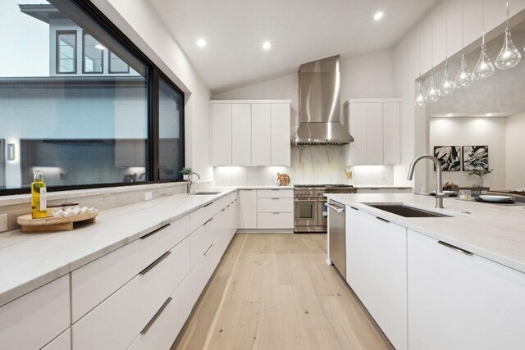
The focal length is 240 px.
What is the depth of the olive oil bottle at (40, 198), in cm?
110.8
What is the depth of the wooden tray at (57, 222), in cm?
106.7
